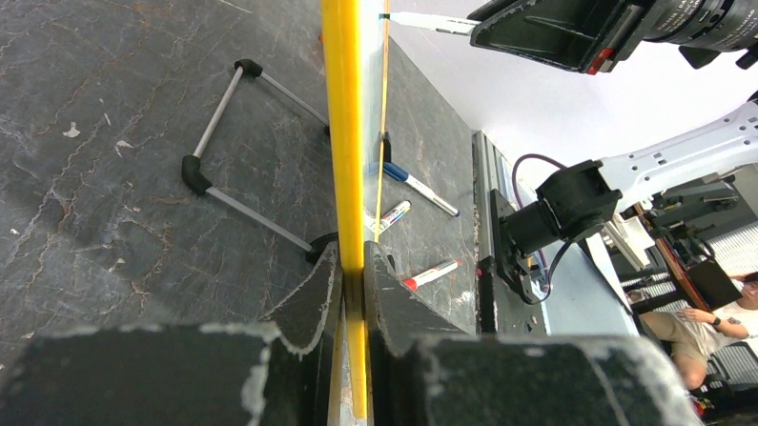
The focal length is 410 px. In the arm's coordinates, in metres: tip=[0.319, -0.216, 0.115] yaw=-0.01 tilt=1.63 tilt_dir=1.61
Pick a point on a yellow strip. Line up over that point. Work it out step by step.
Yellow strip: pixel (340, 32)
Spot straight below the gripper: (215, 349)
Offset right in the picture ≈ -0.059 m, ignoring height (the point only appears right of the landing spot because of the viewpoint)
Offset up in the picture ≈ -0.020 m, ignoring height (the point only appears above the landing spot because of the viewpoint)
Picture right, in the arm's axes = (cos(yaw), sin(yaw)) = (cos(-0.01), sin(-0.01)) = (1.000, -0.010)
Picture up, in the arm's axes = (-sin(yaw), cos(yaw)) = (0.010, 1.000)
Move = offset right · picture right + offset up · picture up = -0.059 · (1.000, -0.010) + (-0.020) · (0.010, 1.000) = (-0.059, -0.019) m
Goal = tip + move = (0.319, -0.216) + (-0.059, -0.019) = (0.260, -0.235) m
Length of the move = √((-0.059)² + (-0.019)²) = 0.062 m
Already lined up (within 0.02 m)? 0.062 ≥ 0.02, so no
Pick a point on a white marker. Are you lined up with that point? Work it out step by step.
White marker: pixel (439, 271)
Spot straight below the gripper: (215, 349)
Offset right in the picture ≈ 0.203 m
Offset up in the picture ≈ 0.138 m
Picture right, in the arm's axes = (cos(yaw), sin(yaw)) = (cos(-0.01), sin(-0.01)) = (1.000, -0.010)
Picture up, in the arm's axes = (-sin(yaw), cos(yaw)) = (0.010, 1.000)
Move = offset right · picture right + offset up · picture up = 0.203 · (1.000, -0.010) + 0.138 · (0.010, 1.000) = (0.204, 0.136) m
Goal = tip + move = (0.319, -0.216) + (0.204, 0.136) = (0.523, -0.080) m
Length of the move = √(0.204² + 0.136²) = 0.245 m
Lined up (within 0.02 m)? 0.245 ≥ 0.02, so no
